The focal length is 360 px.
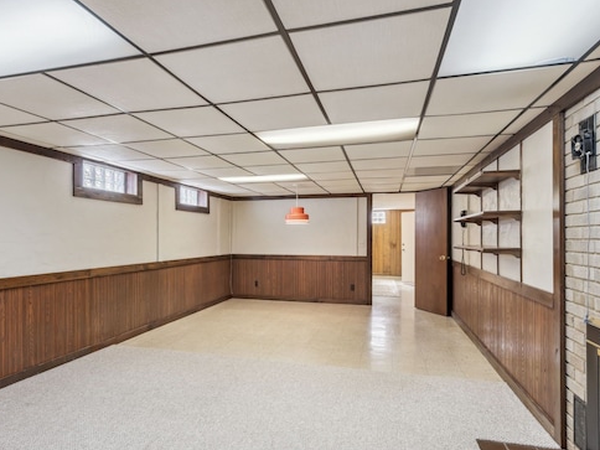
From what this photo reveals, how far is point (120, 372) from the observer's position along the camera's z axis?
3.53m

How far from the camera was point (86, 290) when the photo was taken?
4141 millimetres

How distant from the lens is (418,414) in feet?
9.17

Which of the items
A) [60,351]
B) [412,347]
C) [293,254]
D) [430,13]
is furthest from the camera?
[293,254]

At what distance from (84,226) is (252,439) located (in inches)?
126

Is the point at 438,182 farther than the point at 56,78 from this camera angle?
Yes

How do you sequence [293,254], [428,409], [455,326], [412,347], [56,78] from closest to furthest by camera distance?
[56,78]
[428,409]
[412,347]
[455,326]
[293,254]

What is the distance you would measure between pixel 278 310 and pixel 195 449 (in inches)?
177

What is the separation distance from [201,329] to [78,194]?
8.30 ft

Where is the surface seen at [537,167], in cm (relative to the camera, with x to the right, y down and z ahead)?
(185, -44, 295)

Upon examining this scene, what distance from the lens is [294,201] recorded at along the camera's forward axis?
309 inches

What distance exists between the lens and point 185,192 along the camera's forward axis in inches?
255

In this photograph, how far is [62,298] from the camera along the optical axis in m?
3.82

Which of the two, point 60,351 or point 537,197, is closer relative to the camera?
point 537,197

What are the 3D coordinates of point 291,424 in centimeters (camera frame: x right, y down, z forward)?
(-6, 147, 259)

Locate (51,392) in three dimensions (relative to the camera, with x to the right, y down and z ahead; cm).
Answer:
(-221, 149, 304)

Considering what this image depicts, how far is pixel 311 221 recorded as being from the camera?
7.84 metres

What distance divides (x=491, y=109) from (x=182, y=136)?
251 cm

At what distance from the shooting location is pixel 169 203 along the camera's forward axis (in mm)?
5848

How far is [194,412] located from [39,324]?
6.73ft

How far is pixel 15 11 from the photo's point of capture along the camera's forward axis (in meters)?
1.43

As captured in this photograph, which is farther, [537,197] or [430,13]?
[537,197]

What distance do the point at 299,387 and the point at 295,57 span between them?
107 inches
